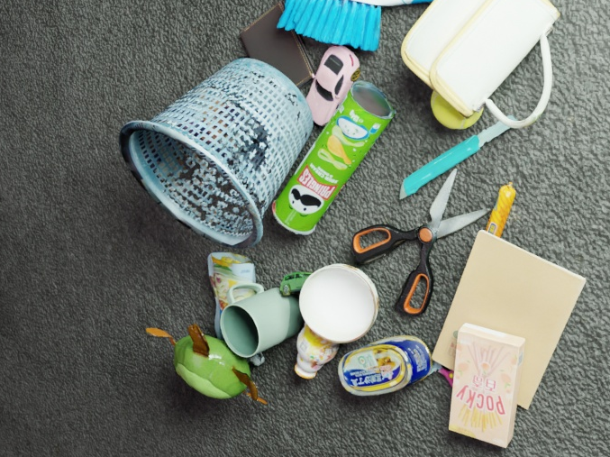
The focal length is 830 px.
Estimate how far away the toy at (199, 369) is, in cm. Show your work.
Opposite edges: (146, 329), (266, 402)
Actual span across the line of sight ~ 22.3 cm
Apparent span = sqrt((266 - 146)**2 + (402 - 329)**2) = 140 px
Distance = focal length * actual span / apparent span = 830 * 22.3 / 140 = 132.2 cm
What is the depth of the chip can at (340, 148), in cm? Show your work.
Opposite edges: (380, 90), (285, 229)
Actual span across the line of sight ~ 23.3 cm
Apparent span = sqrt((380 - 285)**2 + (229 - 90)**2) = 168 px
Distance = focal length * actual span / apparent span = 830 * 23.3 / 168 = 115.1 cm
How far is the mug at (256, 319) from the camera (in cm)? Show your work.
Opposite edges: (220, 336), (298, 303)
Actual span across the line of sight ~ 13.0 cm
Apparent span = sqrt((298 - 220)**2 + (336 - 303)**2) = 85 px
Distance = focal length * actual span / apparent span = 830 * 13.0 / 85 = 126.9 cm
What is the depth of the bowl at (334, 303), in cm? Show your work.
Opposite edges: (299, 303), (378, 303)
Actual span across the line of sight ~ 11.4 cm
Apparent span = 378 - 299 = 79 px
Distance = focal length * actual span / apparent span = 830 * 11.4 / 79 = 119.8 cm
